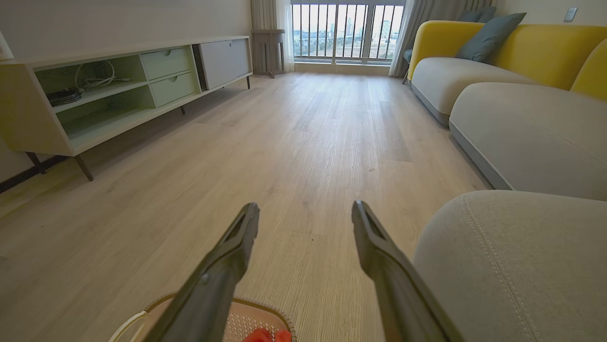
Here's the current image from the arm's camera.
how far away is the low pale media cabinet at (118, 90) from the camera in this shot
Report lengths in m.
It's 1.157 metres away.
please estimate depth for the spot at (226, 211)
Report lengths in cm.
Close to 91.8 centimetres.
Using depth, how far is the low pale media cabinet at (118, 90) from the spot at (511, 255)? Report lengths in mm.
roughly 1569 millimetres
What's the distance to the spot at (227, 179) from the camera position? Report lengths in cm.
111.1 centimetres.
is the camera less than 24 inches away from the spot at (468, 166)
nope
